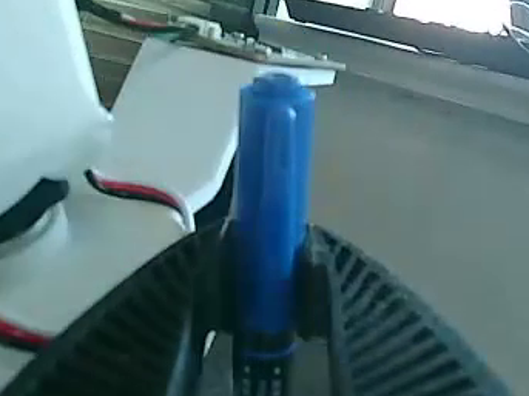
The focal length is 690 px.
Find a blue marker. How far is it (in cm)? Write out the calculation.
Position in the image: (278, 104)
Endpoints: (234, 273), (296, 278)
Apparent span = sqrt((296 - 234)^2 + (278 - 273)^2) = 62 px
Actual span ≈ 1.1 cm
Depth = focal length * actual span / apparent span = 690 * 1.1 / 62 = 12.2 cm
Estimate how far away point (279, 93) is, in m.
0.115
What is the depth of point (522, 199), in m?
0.529
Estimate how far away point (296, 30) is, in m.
0.716
